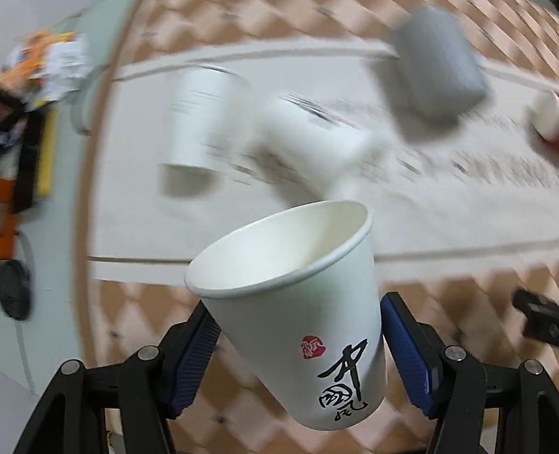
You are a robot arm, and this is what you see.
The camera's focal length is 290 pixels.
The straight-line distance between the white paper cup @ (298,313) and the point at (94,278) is 28.5 centimetres.
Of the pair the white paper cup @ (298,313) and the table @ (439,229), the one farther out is the table.
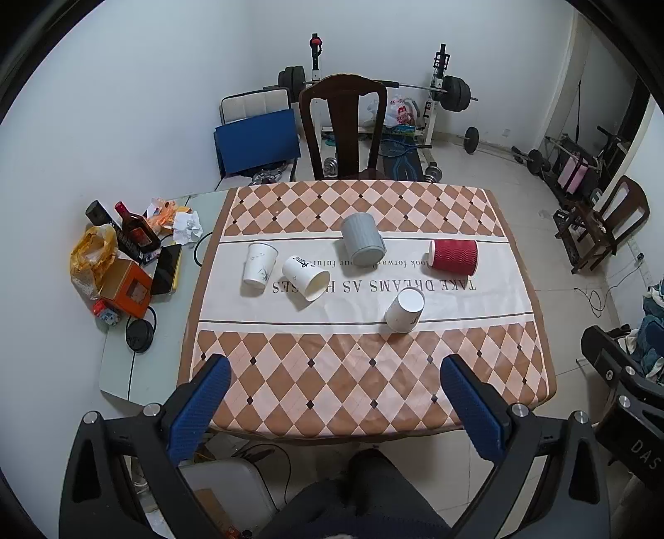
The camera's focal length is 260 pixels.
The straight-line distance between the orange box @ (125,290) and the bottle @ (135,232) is 20.0 centimetres.
